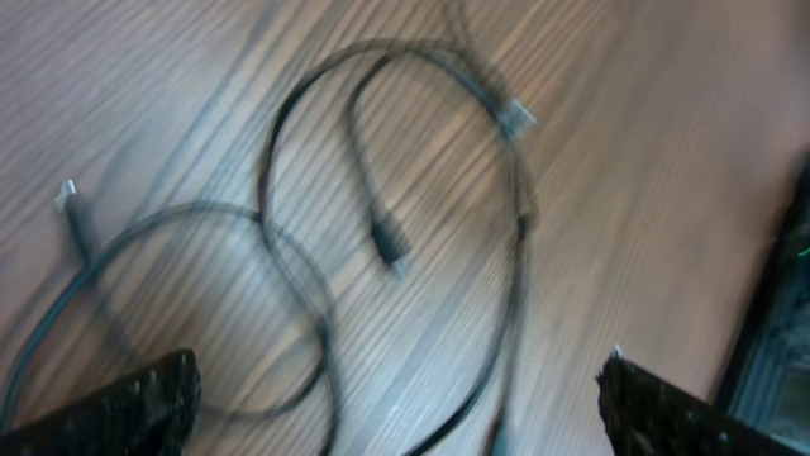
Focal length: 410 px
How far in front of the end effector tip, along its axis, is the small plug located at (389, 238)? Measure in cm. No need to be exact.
I'd say 15 centimetres.
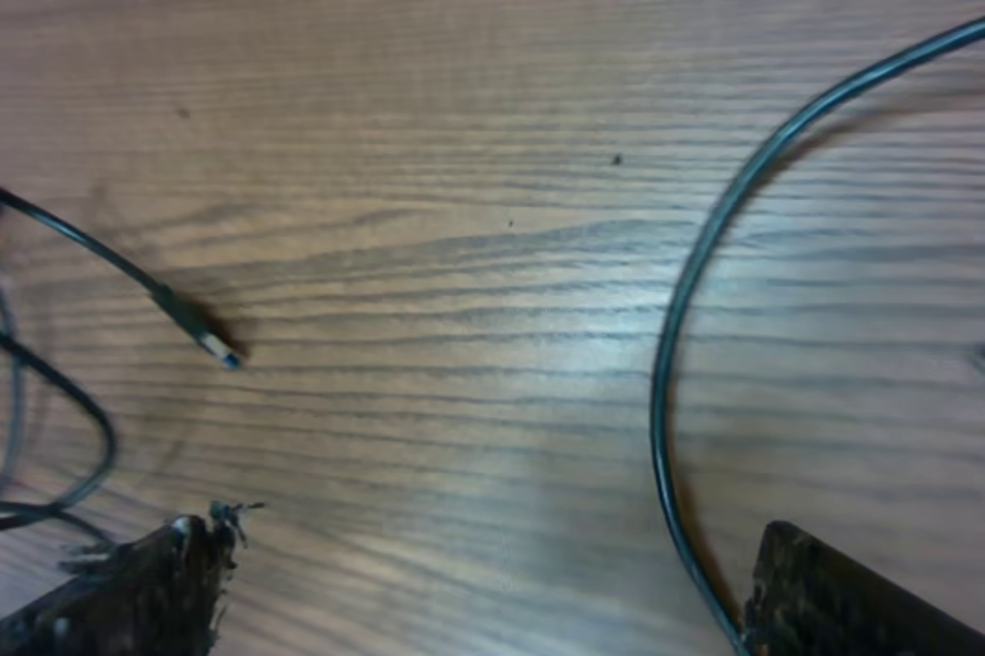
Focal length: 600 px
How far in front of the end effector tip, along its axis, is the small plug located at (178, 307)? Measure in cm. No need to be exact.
I'd say 15 centimetres.
